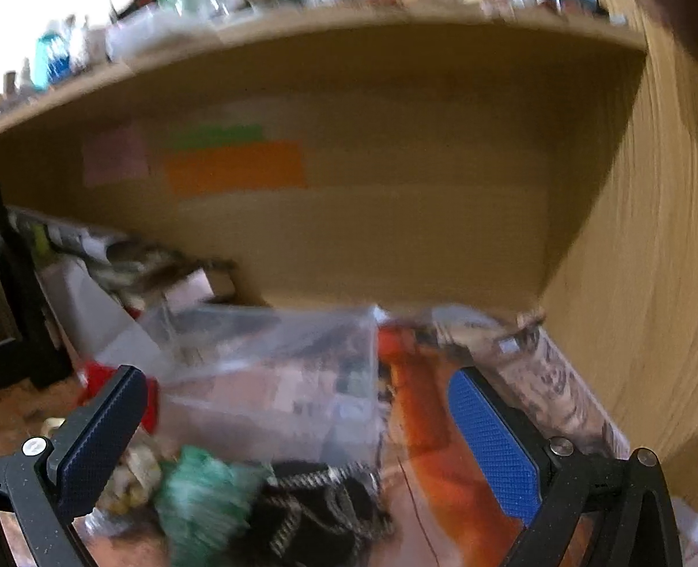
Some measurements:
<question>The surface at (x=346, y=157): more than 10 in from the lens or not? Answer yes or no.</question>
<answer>yes</answer>
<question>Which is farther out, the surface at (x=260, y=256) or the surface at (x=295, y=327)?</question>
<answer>Measured from the camera, the farther of the surface at (x=260, y=256) and the surface at (x=295, y=327) is the surface at (x=260, y=256).</answer>
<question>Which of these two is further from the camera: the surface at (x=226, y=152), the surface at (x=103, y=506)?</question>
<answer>In terms of distance to the camera, between the surface at (x=226, y=152) and the surface at (x=103, y=506) the larger belongs to the surface at (x=226, y=152).</answer>
